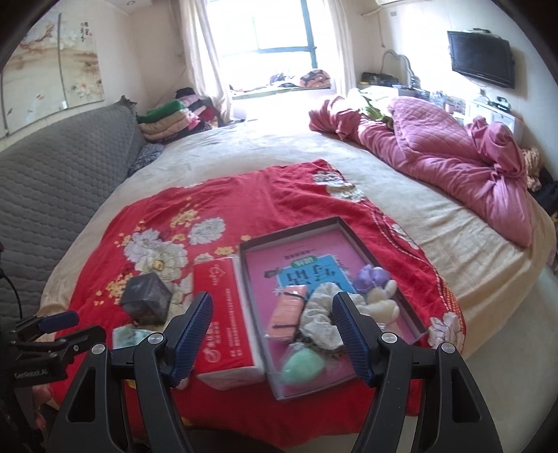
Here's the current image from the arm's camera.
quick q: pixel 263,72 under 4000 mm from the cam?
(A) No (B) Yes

B

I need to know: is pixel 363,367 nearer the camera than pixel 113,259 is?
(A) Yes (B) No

A

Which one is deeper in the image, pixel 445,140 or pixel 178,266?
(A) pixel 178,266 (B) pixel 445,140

B

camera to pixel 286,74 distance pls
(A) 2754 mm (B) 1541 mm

A

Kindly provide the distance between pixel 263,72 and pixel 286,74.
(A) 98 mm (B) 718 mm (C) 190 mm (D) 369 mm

D

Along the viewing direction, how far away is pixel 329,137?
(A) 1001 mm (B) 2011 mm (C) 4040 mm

A

